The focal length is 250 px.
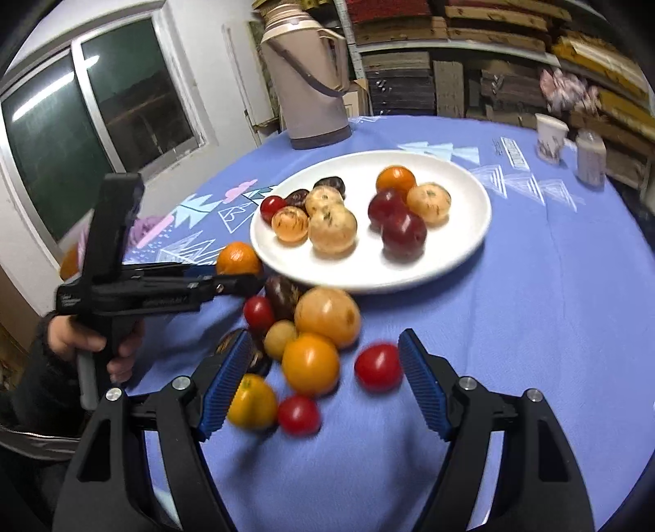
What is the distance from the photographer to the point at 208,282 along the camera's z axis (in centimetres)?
17.8

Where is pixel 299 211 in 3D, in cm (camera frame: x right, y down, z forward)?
(-2.6, -6.1, 26.2)

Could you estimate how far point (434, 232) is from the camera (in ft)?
0.758

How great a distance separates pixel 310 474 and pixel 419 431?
0.233 feet

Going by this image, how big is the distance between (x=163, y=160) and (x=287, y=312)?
57.97 inches

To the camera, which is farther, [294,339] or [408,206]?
[408,206]

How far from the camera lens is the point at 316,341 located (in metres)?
0.148

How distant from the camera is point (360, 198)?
30.4 centimetres

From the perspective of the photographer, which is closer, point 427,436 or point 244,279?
point 427,436

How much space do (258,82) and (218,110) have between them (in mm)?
375

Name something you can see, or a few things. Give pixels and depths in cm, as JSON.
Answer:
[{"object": "red cherry tomato", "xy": [377, 368], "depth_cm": 13.5}]

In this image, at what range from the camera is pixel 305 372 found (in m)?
0.137

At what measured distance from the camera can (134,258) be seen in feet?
1.195

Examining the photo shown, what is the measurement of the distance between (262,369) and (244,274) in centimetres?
8.3

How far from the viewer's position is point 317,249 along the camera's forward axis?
25.2cm

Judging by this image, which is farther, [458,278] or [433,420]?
[458,278]

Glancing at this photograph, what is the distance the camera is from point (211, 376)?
0.246ft

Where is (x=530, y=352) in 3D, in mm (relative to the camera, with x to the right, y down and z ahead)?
(148, 60, 127)
